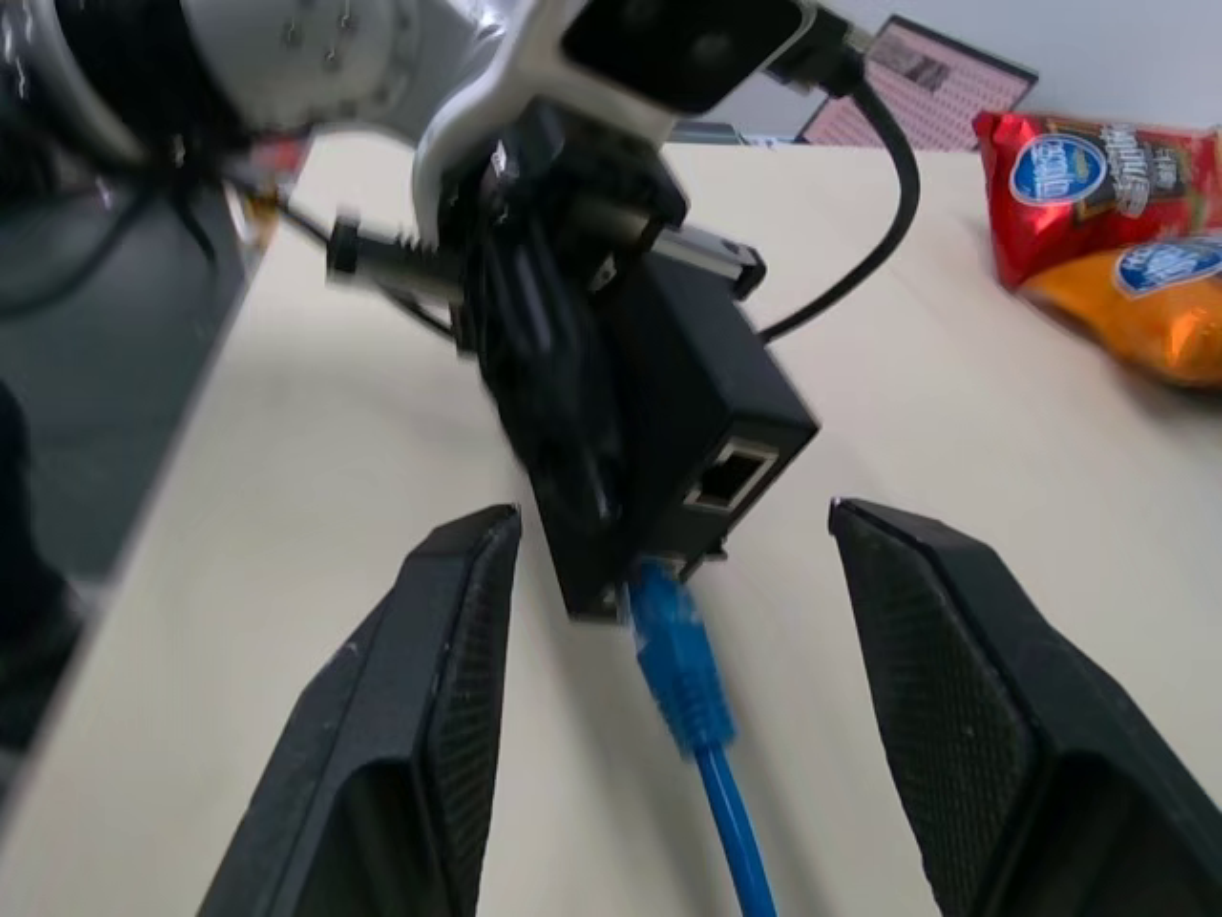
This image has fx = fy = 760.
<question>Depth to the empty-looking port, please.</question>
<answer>The range from the camera to the empty-looking port is 13.1 cm.</answer>
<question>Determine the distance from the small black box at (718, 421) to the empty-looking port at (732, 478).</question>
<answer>Measured point to point, the small black box at (718, 421) and the empty-looking port at (732, 478) are 1.3 cm apart.</answer>
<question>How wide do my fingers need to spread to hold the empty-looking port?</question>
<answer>The breadth of the empty-looking port is about 1.5 cm.</answer>
